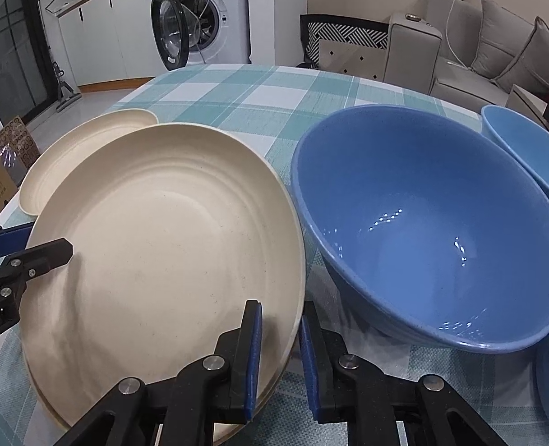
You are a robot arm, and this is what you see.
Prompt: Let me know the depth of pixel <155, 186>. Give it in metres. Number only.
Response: 0.180

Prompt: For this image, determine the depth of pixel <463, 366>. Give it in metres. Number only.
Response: 0.132

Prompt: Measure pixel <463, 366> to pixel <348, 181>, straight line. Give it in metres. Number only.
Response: 0.146

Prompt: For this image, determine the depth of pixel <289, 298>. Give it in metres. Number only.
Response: 0.122

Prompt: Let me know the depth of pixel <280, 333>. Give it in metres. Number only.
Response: 0.118

